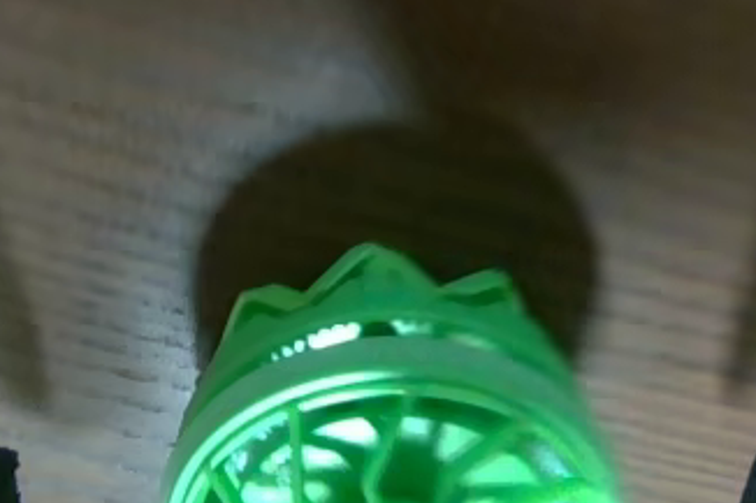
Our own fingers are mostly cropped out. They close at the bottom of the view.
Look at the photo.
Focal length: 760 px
Q: Are my finger tips less than 1 cm off from the round green toy?
A) No B) Yes
A: A
